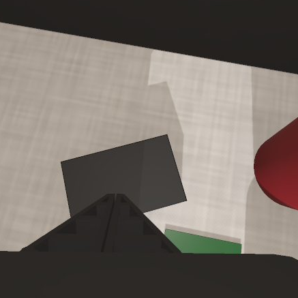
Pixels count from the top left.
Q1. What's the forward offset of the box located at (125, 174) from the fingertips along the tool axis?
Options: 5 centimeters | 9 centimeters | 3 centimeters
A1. 3 centimeters

